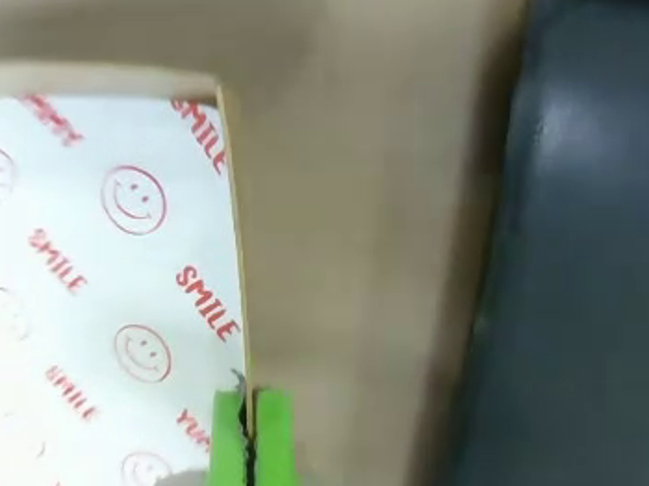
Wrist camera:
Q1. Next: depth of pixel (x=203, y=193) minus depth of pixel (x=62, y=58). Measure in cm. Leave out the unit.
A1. -8.9

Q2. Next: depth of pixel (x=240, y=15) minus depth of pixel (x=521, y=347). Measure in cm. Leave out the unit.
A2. -5.0

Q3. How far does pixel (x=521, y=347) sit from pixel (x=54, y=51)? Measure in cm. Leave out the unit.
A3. 22.3

